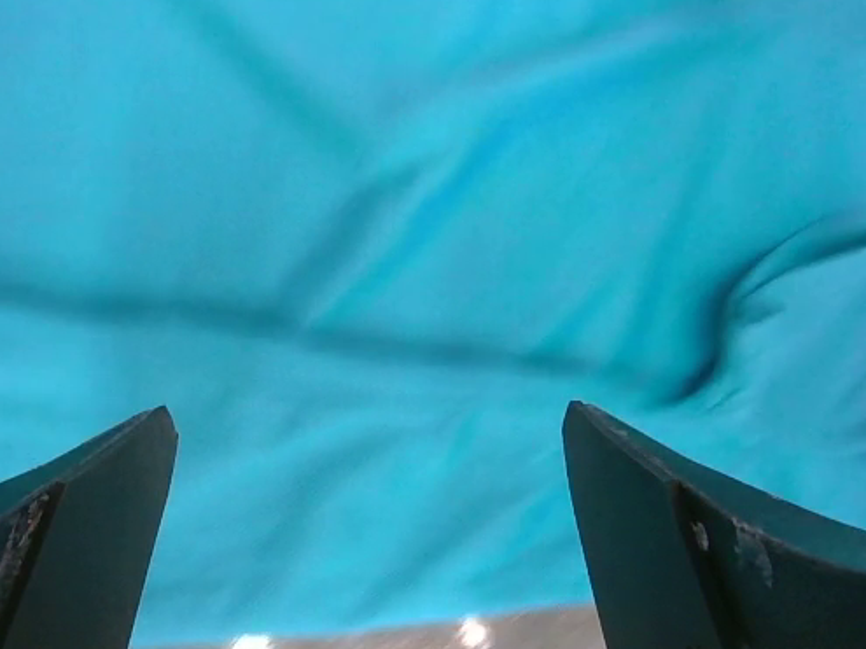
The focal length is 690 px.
The fabric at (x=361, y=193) lies ahead of the gripper tips, along the gripper axis, by 14 cm.
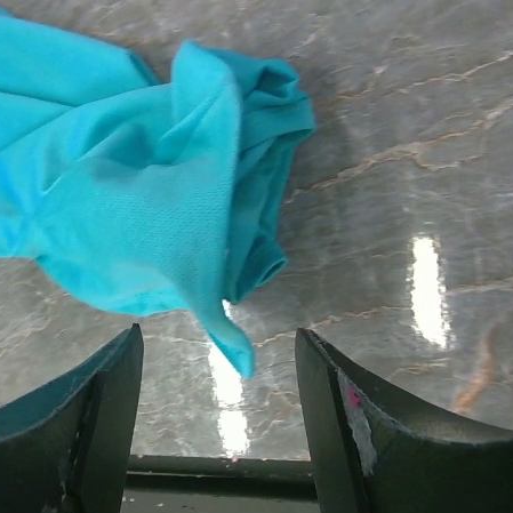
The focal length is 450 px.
The cloth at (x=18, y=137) lies ahead of the gripper tips, along the gripper axis, by 14 cm.
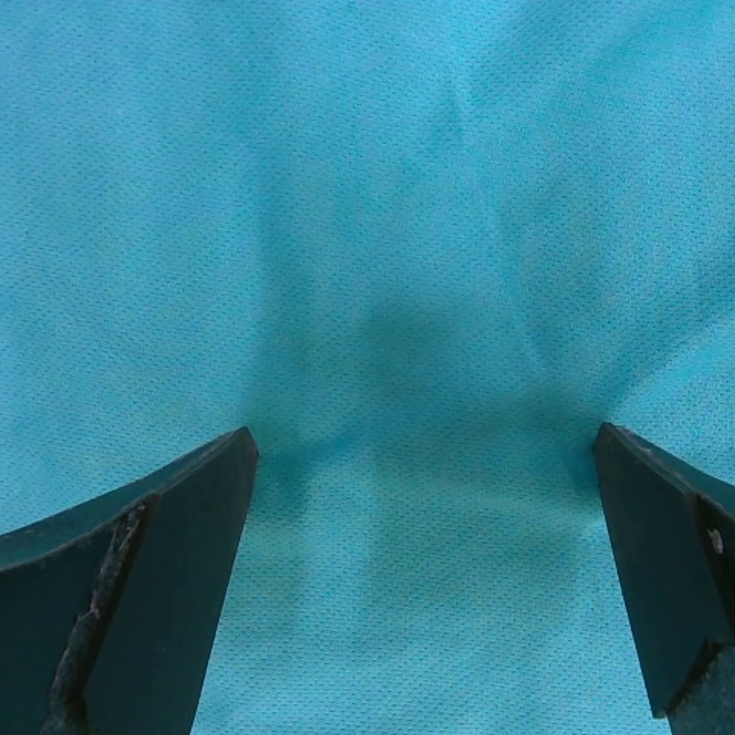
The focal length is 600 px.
The cloth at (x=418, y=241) lies ahead of the gripper tips, along the gripper axis, by 4 cm.
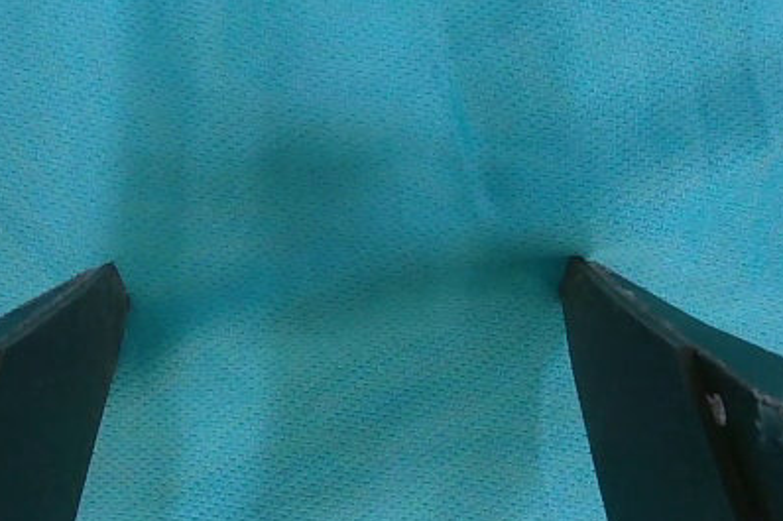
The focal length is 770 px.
The cloth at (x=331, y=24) lies ahead of the gripper tips, along the gripper axis, by 4 cm.
